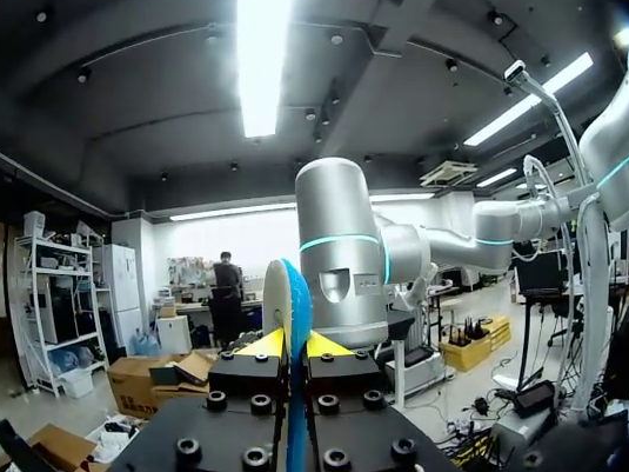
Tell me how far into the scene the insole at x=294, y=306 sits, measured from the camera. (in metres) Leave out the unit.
0.105
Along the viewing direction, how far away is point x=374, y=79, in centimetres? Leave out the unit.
224.3
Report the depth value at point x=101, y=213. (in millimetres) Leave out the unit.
3310
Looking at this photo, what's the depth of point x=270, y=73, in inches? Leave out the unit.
58.2
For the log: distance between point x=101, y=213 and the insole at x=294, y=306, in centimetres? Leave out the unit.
504.8
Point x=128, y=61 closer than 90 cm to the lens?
no
